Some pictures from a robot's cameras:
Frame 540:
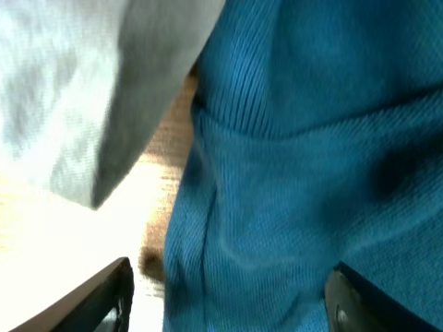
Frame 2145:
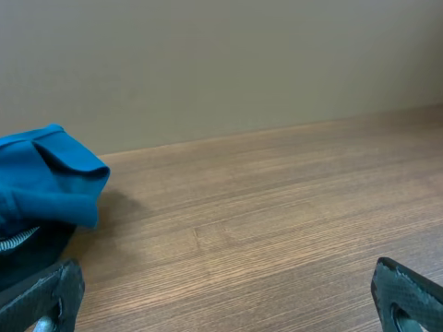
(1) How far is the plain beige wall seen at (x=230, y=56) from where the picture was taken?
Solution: 57.3 centimeters.
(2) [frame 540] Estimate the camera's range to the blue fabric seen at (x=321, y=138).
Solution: 8.6 centimeters.
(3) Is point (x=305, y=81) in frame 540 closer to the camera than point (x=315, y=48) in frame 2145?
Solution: Yes.
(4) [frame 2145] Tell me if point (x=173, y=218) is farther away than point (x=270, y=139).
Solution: No.
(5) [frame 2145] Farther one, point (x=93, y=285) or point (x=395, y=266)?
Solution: Point (x=93, y=285).
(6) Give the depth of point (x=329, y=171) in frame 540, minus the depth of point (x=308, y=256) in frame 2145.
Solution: -24.4 centimeters.
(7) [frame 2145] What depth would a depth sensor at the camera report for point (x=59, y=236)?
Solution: 31.8 centimeters.
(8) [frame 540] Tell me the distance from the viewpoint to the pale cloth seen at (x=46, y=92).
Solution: 4.6 centimeters.
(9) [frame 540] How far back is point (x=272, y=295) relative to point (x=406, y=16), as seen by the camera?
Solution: 2.4 centimeters.
